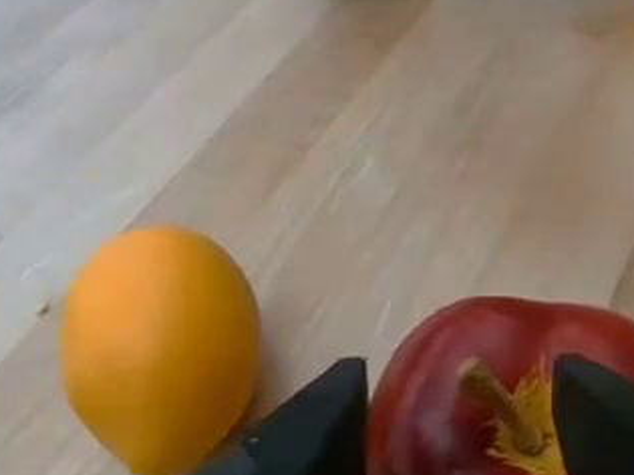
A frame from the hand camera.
Query: Of two statements, 'the orange fruit at <160, 333> is left of the centre' and 'the orange fruit at <160, 333> is right of the centre', which is false, the second or the first?
Result: the second
Query: If the orange fruit at <160, 333> gets towed away from the middle of the image, which side goes last, left or right?
Result: right
